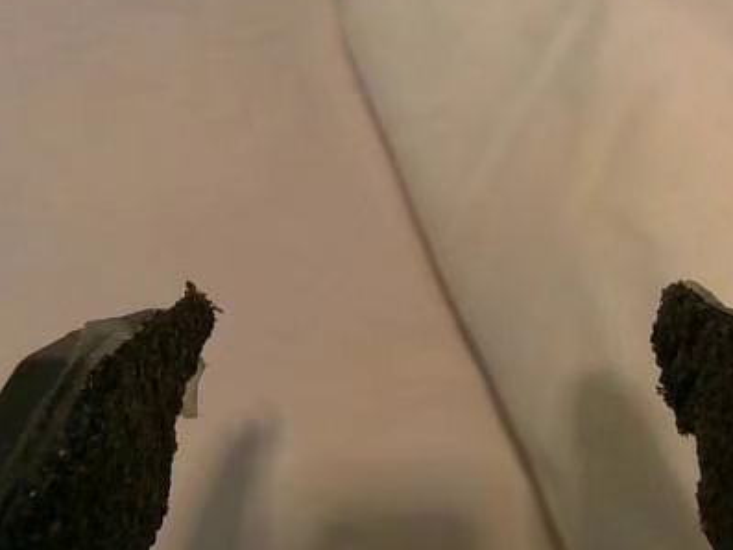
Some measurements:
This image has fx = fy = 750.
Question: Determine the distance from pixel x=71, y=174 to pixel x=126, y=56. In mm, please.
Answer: My estimate is 51mm.

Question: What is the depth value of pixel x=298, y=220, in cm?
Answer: It's roughly 21.7cm from the lens.

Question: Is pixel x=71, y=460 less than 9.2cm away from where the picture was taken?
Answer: Yes.

